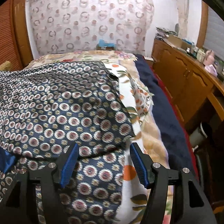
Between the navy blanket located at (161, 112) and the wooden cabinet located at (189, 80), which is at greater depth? The wooden cabinet is further away.
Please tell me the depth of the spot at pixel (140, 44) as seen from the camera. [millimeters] The spot at pixel (140, 44) sits about 1736 millimeters away.
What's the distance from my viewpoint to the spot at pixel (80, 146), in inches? Estimated at 5.3 inches.
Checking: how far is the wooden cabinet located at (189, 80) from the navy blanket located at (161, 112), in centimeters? That's roughly 77.7 centimeters.
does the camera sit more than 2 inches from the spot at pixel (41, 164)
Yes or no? Yes.
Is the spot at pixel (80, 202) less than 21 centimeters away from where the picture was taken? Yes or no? Yes.
